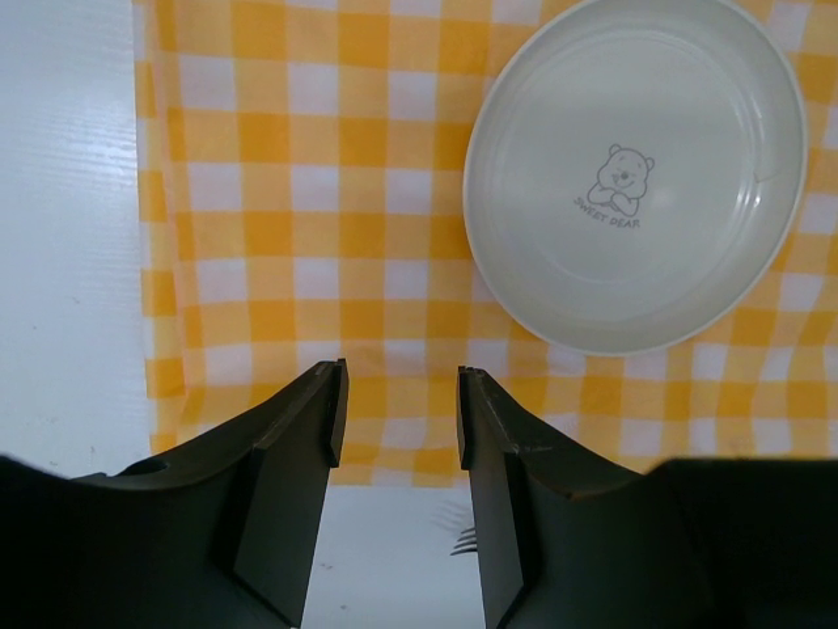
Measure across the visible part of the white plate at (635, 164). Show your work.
Real span ≈ 19.7 cm
Edge pixels: (465, 177), (804, 177)
Span in pixels = 804 - 465 = 339 px
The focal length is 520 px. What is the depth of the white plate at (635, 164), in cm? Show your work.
Distance = focal length * real span / span in pixels = 520 * 19.7 / 339 = 30.2 cm
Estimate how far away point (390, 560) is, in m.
0.370
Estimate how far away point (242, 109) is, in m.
0.263
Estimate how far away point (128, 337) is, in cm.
30.2
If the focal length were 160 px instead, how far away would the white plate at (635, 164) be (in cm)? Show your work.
Distance = focal length * real span / span in pixels = 160 * 19.7 / 339 = 9.3 cm
